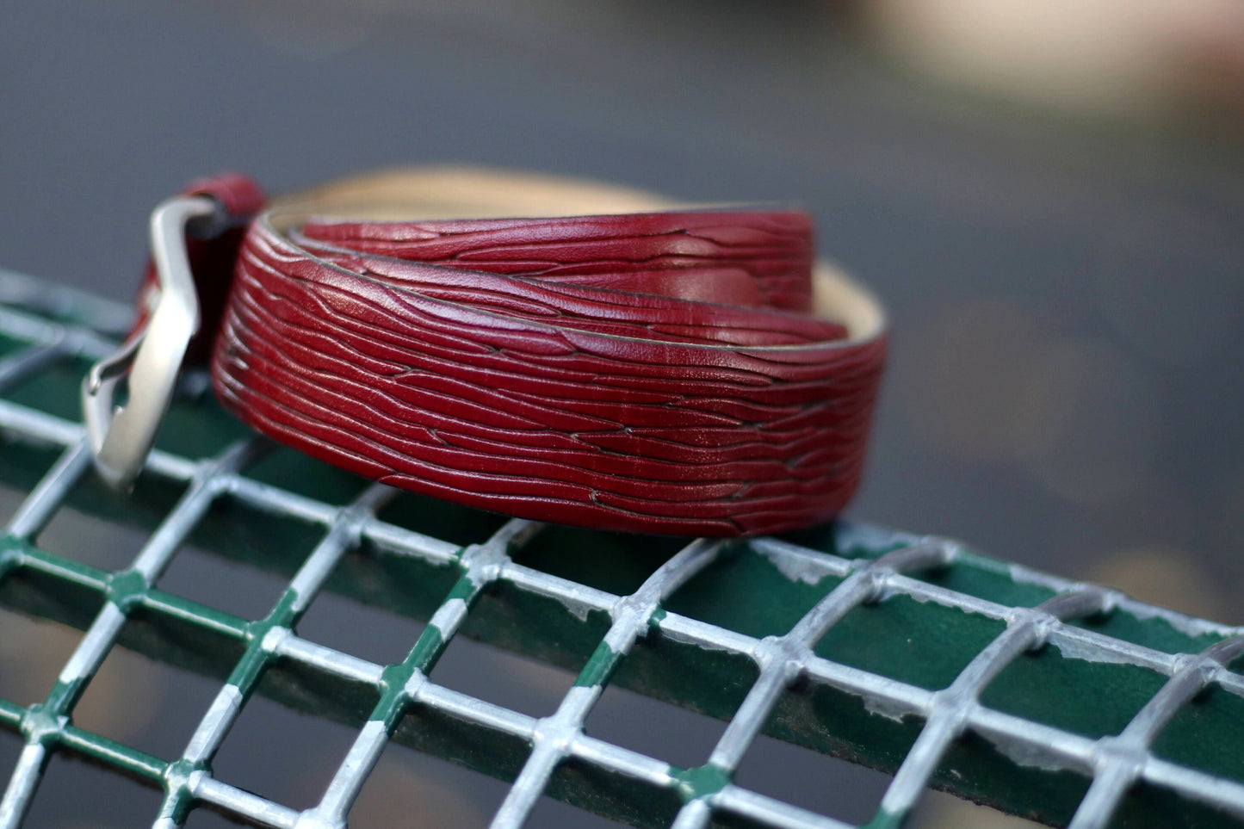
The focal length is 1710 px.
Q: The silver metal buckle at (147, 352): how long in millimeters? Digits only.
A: 53
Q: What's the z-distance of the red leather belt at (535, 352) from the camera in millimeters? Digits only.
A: 277
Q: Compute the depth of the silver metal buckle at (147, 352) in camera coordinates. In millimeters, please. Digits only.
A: 297
